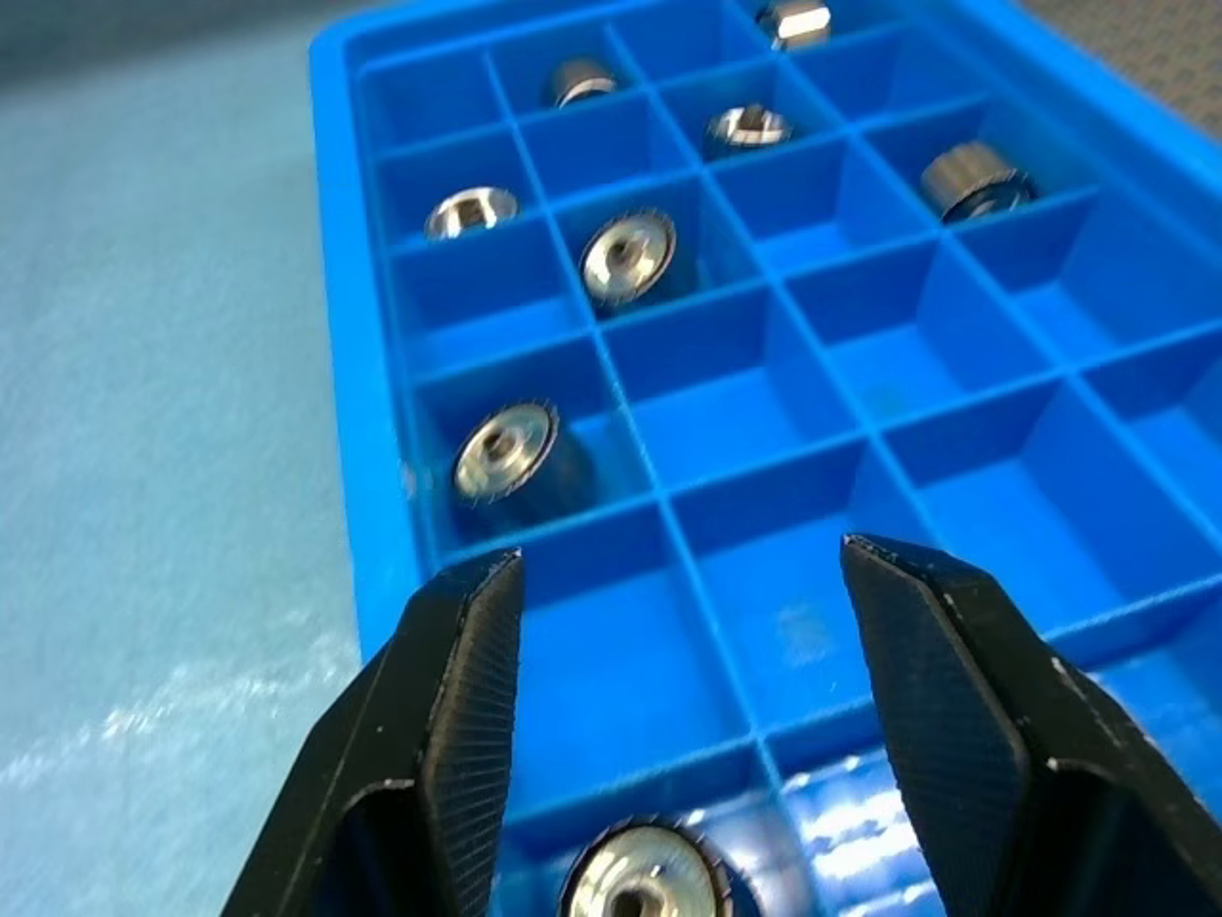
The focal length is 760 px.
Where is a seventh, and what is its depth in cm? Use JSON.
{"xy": [648, 883], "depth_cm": 13.8}
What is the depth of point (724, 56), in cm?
30.4
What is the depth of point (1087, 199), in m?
0.214
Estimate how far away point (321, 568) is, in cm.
23.8
